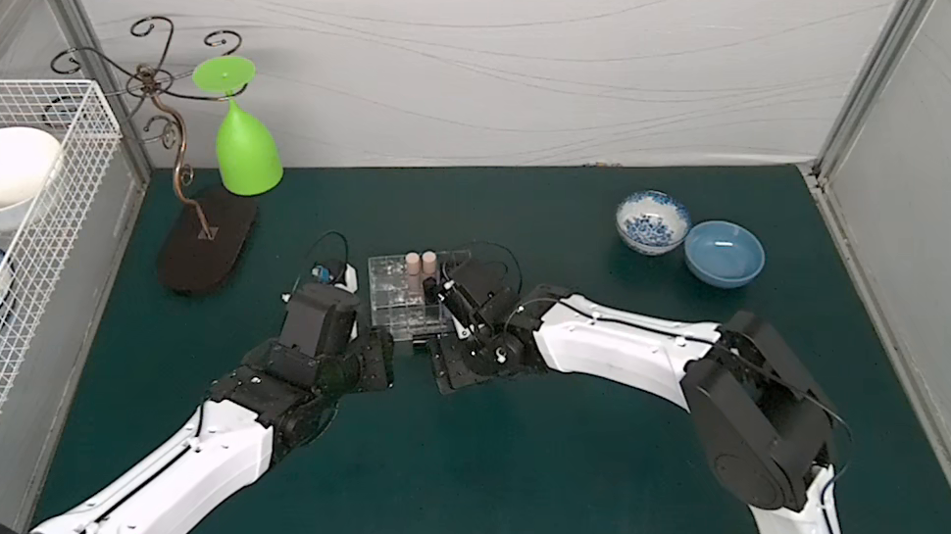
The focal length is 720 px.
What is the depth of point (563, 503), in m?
0.875
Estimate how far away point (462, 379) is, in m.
0.865
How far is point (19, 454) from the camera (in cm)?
90.9
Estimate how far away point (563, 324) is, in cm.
67.7
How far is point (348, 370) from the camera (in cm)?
72.8
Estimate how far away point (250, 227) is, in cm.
113.3
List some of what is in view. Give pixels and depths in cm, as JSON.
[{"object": "green plastic goblet", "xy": [250, 164], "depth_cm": 93.8}, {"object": "blue floral bowl", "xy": [651, 222], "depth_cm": 114.6}, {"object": "copper wire stand black base", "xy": [205, 243], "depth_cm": 111.4}]
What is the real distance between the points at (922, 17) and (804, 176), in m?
0.317
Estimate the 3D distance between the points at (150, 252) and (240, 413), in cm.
63.0
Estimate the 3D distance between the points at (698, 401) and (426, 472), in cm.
47.9
